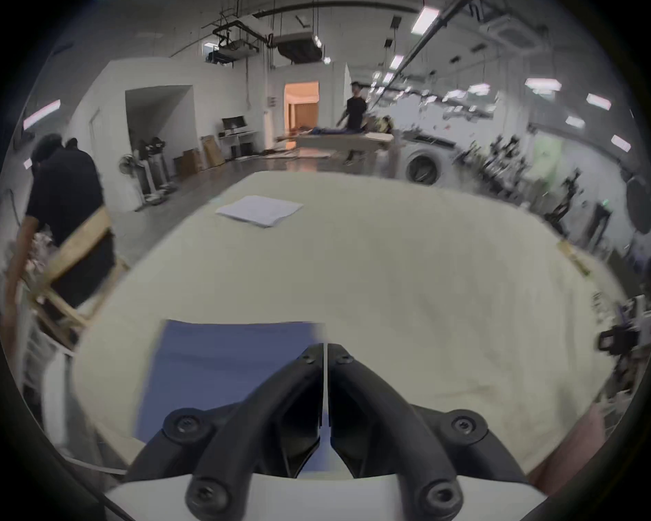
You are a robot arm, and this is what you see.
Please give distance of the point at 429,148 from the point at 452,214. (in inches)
53.4
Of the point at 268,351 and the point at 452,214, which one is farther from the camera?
point at 452,214
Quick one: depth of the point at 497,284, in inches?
13.2
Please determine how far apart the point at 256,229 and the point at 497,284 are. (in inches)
24.0
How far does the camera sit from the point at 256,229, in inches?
18.8
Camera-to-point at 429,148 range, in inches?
58.9
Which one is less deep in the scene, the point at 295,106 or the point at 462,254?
point at 462,254
